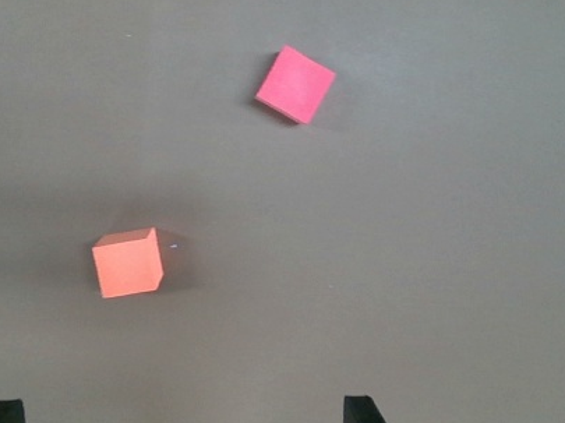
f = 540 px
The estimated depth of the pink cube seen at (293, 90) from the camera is 22.1 inches.
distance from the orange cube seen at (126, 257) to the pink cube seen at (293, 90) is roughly 10.0 inches
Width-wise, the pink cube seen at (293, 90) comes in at 2.4 inches.
